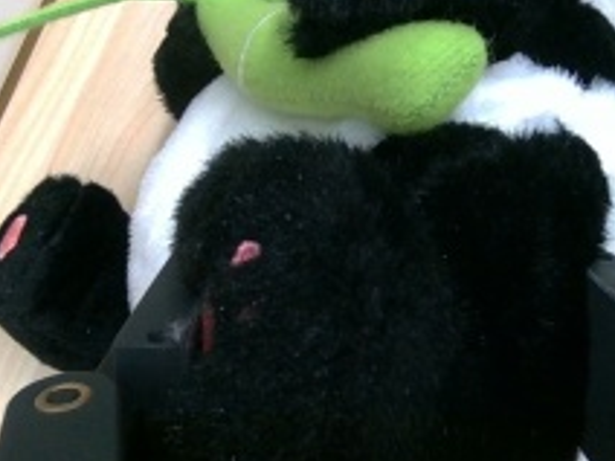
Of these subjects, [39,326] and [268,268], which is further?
[39,326]

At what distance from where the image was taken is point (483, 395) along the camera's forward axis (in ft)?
0.250

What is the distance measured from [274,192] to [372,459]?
1.30 inches

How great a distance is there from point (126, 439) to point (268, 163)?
0.118ft

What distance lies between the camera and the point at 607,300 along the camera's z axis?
78mm

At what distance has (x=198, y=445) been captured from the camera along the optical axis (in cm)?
6.7

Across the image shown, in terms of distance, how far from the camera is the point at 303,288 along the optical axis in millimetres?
72

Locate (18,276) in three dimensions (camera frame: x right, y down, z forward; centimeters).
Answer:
(-7.0, 1.1, 15.5)

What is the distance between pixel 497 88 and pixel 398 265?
0.045 meters

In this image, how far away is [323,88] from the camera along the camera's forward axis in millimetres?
108

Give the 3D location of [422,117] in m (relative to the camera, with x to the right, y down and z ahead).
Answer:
(0.017, -0.017, 0.093)

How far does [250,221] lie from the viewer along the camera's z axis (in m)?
0.075

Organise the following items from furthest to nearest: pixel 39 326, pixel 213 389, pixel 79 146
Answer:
pixel 79 146, pixel 39 326, pixel 213 389

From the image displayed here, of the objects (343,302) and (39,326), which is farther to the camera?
(39,326)

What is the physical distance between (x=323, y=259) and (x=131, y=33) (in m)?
0.205

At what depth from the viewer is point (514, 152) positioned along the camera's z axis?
0.082 meters

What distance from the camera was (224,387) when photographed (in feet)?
0.224

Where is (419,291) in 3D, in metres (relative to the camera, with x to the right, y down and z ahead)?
(0.014, 0.007, 0.075)

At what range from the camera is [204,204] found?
0.080m

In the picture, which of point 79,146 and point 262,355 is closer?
point 262,355

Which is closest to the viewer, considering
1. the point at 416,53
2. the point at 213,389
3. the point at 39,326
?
the point at 213,389
